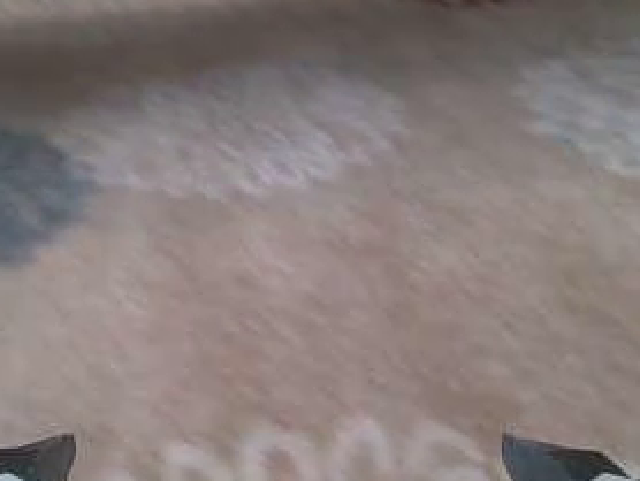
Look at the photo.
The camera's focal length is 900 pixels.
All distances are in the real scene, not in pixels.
I'm wondering how far the point at 562,245 is from the point at 348,10.
=> roughly 652 mm
I'm wondering how far the point at 351,353 is from the point at 369,302.
=> roughly 56 mm
I'm wondering how far the point at 176,222 is from the point at 332,238.
=> roughly 123 mm
Pick the nearer of the point at 562,245 and the point at 351,353.
=> Going with the point at 351,353.
Is the point at 348,10 more in the foreground than the point at 176,222?
=> no
I need to know which is nearer the camera, the point at 369,302 or the point at 169,97.
=> The point at 369,302 is nearer.
